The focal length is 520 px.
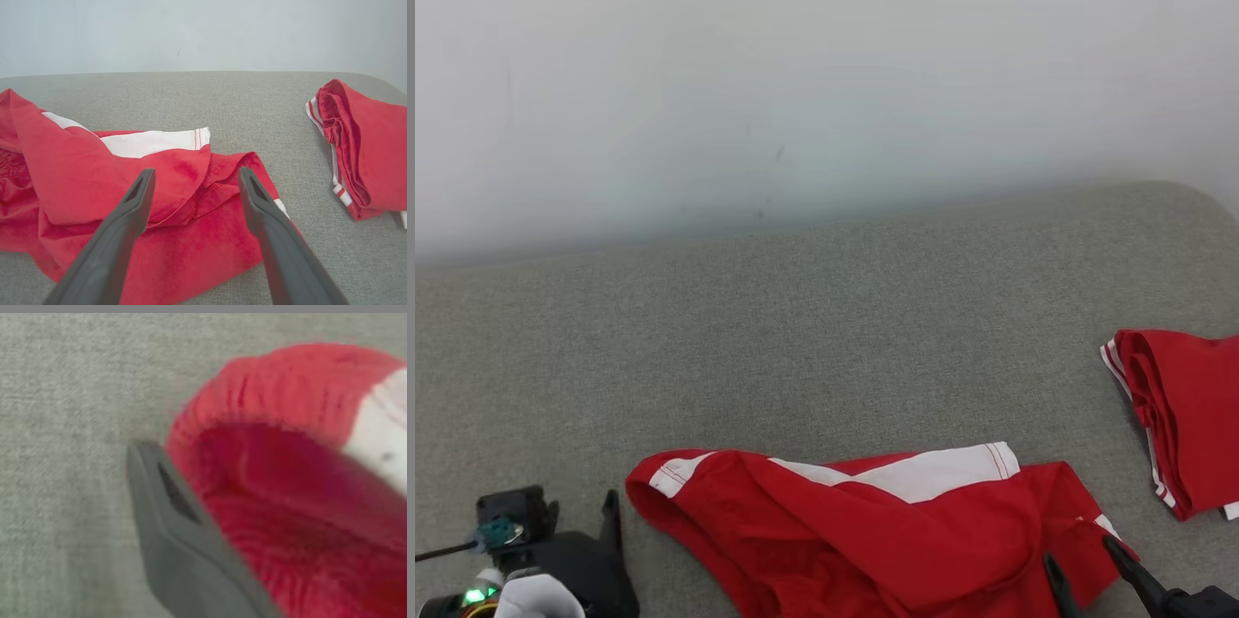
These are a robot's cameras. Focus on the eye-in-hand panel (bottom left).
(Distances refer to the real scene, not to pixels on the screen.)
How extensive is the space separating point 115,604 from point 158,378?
70 mm

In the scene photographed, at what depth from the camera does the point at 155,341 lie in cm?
16.6

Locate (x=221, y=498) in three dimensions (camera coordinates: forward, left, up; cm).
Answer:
(13.7, -0.4, -0.8)

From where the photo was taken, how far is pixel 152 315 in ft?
0.565

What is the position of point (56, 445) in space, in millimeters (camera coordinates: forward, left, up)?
(135, 38, 5)

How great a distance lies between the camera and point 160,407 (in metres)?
0.155

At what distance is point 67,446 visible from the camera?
0.446 feet

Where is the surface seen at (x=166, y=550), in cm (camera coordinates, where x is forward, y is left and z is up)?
(8.9, 0.6, -1.4)

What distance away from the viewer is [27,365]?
143 mm

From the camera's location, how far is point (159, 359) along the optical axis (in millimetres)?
163

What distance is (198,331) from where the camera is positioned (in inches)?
6.93

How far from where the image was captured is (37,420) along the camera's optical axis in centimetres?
13.6

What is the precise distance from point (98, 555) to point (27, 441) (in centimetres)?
3.6

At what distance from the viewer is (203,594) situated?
0.081 meters
